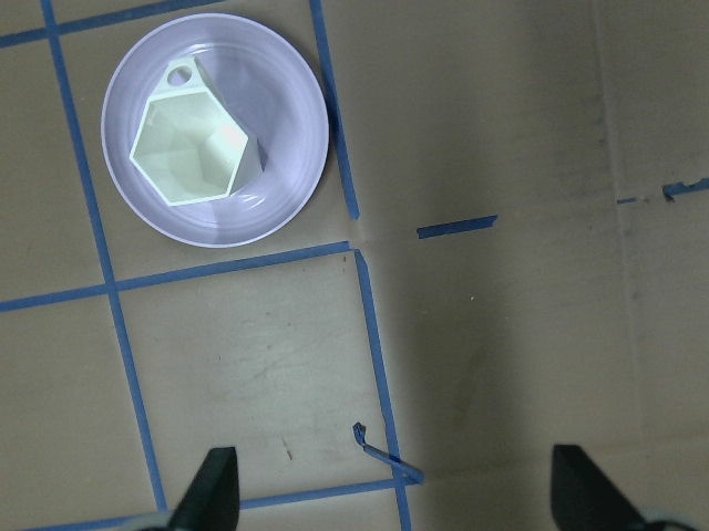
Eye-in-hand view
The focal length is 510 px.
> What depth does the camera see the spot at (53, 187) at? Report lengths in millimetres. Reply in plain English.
The spot at (53, 187) is at a depth of 482 millimetres.
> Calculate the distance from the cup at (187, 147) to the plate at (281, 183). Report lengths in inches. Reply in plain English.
From the cup at (187, 147) to the plate at (281, 183) it is 3.4 inches.
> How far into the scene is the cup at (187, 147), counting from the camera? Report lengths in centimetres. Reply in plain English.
The camera sees the cup at (187, 147) at a depth of 44.5 centimetres.
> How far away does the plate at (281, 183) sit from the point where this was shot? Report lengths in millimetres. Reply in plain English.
The range from the camera to the plate at (281, 183) is 470 millimetres.
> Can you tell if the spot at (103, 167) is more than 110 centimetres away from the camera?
No
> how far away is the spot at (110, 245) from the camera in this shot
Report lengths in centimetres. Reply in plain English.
Along the camera's viewing axis, the spot at (110, 245) is 48.7 centimetres out.
